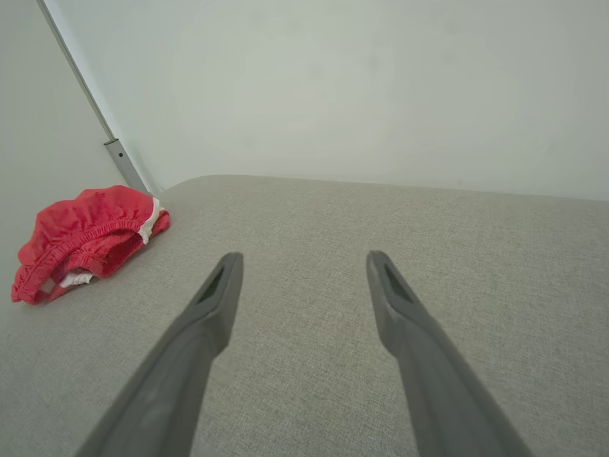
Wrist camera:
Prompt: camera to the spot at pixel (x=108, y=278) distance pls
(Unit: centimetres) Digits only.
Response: 36.5

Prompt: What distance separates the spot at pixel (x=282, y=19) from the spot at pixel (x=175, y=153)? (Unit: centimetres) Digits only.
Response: 52.3

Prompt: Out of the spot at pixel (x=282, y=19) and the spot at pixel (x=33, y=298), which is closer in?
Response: spot at pixel (x=33, y=298)

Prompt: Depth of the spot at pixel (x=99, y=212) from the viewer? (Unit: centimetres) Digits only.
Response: 37.9

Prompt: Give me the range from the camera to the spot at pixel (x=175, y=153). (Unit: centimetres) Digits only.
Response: 89.6

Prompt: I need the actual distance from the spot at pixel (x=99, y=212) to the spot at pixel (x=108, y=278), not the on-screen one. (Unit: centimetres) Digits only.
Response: 8.2

